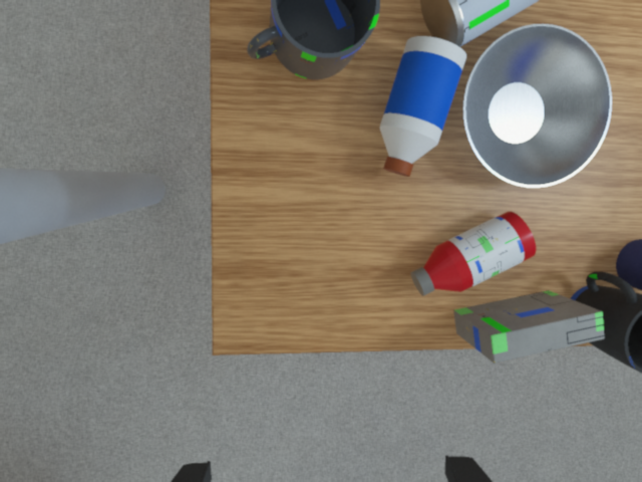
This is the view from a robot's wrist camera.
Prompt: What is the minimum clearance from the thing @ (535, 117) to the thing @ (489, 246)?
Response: 0.031 m

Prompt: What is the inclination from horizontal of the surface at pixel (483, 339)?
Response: 90°

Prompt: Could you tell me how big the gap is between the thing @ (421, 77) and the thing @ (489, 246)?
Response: 0.086 m

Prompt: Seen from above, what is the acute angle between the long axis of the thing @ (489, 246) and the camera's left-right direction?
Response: 25°

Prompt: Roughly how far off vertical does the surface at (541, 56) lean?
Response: 51°

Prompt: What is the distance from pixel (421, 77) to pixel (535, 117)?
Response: 0.172 m

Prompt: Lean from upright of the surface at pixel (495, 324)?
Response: 0°

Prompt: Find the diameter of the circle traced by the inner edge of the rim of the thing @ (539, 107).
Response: 0.165 m

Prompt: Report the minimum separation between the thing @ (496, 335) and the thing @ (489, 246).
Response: 0.032 m

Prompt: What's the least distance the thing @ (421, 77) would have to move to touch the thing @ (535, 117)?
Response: 0.009 m

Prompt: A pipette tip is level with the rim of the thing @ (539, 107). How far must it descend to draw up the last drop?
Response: 0.045 m

